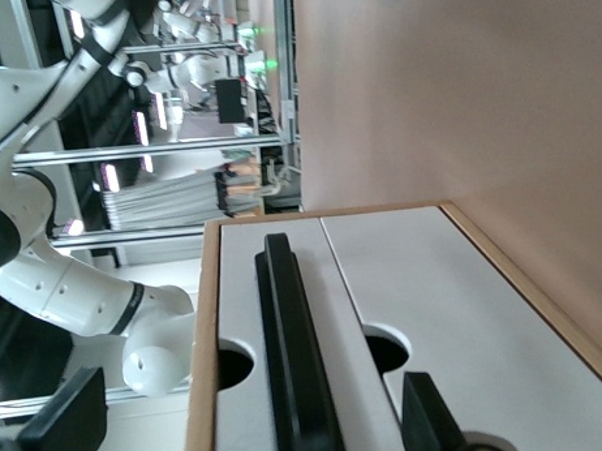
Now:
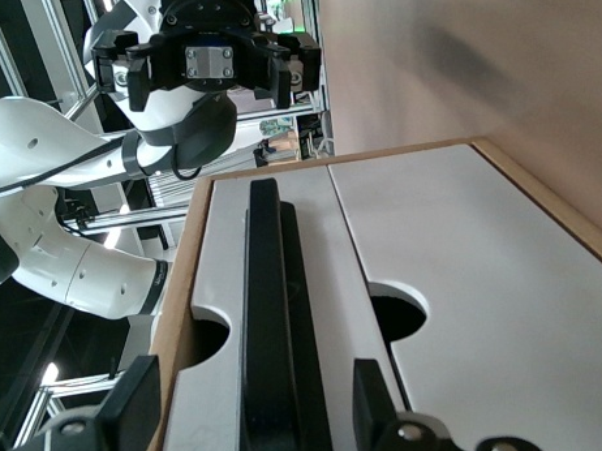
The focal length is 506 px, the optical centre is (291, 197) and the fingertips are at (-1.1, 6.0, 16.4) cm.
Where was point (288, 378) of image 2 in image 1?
[321, 398]
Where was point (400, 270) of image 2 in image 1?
[387, 315]
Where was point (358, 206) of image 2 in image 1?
[349, 258]
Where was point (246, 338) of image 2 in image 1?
[283, 366]
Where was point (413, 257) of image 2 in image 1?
[397, 305]
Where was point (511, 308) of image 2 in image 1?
[473, 350]
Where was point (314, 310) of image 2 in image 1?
[321, 345]
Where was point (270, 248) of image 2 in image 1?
[291, 293]
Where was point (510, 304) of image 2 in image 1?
[472, 347]
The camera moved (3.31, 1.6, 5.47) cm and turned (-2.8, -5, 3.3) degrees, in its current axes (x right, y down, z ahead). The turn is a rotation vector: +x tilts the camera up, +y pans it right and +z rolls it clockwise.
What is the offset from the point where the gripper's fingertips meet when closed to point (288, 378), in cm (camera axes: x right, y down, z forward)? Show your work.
Same point in image 1: (321, 398)
Lens distortion: small
With the camera's turn undone = (321, 398) rotated by (2.8, 5, -3.3) degrees = (375, 368)
Disparity in x = 375 - 288 = 87 px
Pixels from centre = 375 - 291 = 84 px
Depth = (focal length * move right - pixels from centre * move ahead) / disparity = (506 * 3.31 - 84 * 5.47) / 87 = (1674.86 - 459.48) / 87 = 1215.38 / 87 = 14.0 cm
Right of the camera = (x - centre x) * depth / focal length = (288 - 291) * 14.0 / 506 = -0.1 cm
Down from the camera = (y - centre y) * depth / focal length = (378 - 197) * 14.0 / 506 = 5.0 cm
Offset = (right, down, depth) - fingertips = (-0.1, 5.0, 14.0) - (-1.1, 6.0, 16.4) = (1.0, -1.0, -2.4) cm
Would closing now pinch that exact spot? maybe
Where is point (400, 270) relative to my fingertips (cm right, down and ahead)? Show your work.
Same point in image 1: (387, 315)
Lens distortion: small
With the camera's turn undone = (387, 315) rotated by (2.8, 5, -3.3) degrees = (438, 284)
Disparity in x = 438 - 400 = 38 px
Pixels from centre = 438 - 291 = 147 px
Depth = (focal length * move right - pixels from centre * move ahead) / disparity = (506 * 3.31 - 147 * 5.47) / 38 = (1674.86 - 804.09) / 38 = 870.77 / 38 = 22.9 cm
Right of the camera = (x - centre x) * depth / focal length = (400 - 291) * 22.9 / 506 = 4.9 cm
Down from the camera = (y - centre y) * depth / focal length = (270 - 197) * 22.9 / 506 = 3.3 cm
Offset = (right, down, depth) - fingertips = (4.9, 3.3, 22.9) - (-1.1, 6.0, 16.4) = (6.0, -2.7, 6.5) cm
Would closing now pinch that exact spot? no
